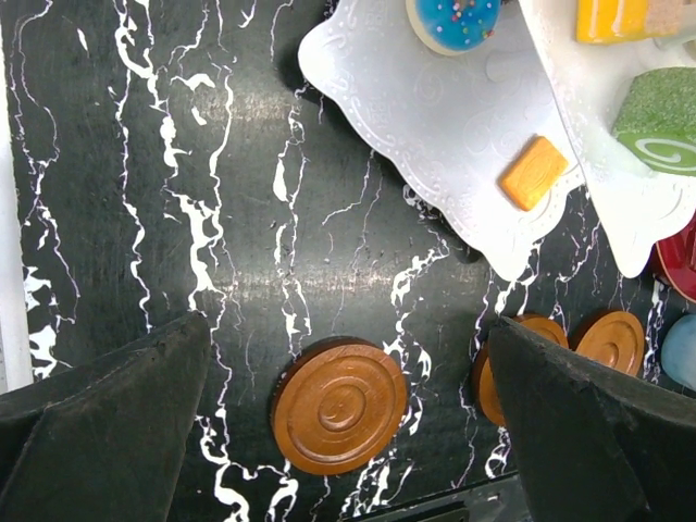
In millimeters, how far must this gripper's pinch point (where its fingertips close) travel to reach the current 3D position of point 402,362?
251

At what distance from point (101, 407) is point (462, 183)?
0.322 meters

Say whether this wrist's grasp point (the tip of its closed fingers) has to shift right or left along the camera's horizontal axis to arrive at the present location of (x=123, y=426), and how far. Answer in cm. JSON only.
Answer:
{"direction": "left", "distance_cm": 4.5}

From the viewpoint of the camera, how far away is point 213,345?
320 millimetres

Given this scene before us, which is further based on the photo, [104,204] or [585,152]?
[104,204]

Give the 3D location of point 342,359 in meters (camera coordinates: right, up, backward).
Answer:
(-0.004, -0.074, -0.352)

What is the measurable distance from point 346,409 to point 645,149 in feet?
0.874

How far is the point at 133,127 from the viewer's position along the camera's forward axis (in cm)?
27.2

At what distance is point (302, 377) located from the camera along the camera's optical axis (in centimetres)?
34.0

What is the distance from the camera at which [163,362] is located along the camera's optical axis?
11.4 cm

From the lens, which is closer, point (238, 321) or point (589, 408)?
point (589, 408)

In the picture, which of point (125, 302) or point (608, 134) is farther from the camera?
point (125, 302)

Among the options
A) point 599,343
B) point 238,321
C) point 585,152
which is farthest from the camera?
point 599,343

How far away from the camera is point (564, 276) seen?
44.2 centimetres

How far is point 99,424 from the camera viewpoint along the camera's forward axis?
3.38 inches

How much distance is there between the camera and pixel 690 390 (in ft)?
1.819

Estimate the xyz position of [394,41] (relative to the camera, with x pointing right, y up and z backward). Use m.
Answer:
(0.031, 0.148, -0.318)

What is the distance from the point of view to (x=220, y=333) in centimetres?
32.0

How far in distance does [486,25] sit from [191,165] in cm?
21.3

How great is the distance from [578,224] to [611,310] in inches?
4.41

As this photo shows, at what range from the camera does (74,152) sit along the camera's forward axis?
0.264 meters

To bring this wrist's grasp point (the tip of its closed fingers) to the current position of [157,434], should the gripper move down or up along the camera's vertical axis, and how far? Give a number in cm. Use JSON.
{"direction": "down", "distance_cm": 2.2}

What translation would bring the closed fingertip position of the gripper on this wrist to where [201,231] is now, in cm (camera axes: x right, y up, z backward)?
(-9.3, 3.8, -15.1)

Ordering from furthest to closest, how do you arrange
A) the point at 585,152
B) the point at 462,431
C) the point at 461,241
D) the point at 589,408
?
the point at 462,431, the point at 461,241, the point at 585,152, the point at 589,408

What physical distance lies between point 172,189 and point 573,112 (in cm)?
22.7

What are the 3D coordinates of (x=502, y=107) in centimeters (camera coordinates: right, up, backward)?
(12.2, 12.1, -36.7)

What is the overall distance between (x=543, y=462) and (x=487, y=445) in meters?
0.380
